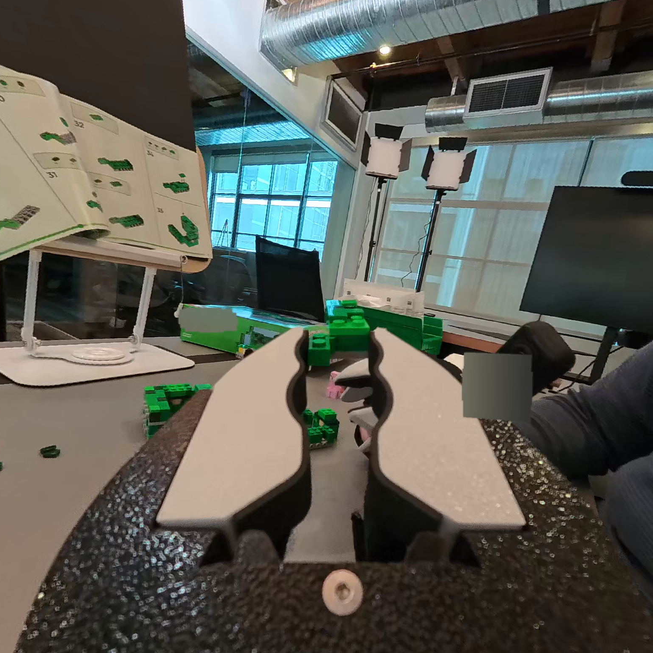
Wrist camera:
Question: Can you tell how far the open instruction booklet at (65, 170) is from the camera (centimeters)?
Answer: I'd say 40 centimeters.

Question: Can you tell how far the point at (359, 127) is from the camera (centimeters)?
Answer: I'd say 457 centimeters.

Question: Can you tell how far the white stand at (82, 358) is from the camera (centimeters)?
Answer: I'd say 48 centimeters.

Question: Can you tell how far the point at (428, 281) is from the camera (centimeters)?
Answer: I'd say 461 centimeters.

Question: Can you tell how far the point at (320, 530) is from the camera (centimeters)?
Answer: I'd say 23 centimeters.

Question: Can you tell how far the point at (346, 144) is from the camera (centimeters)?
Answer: I'd say 445 centimeters.

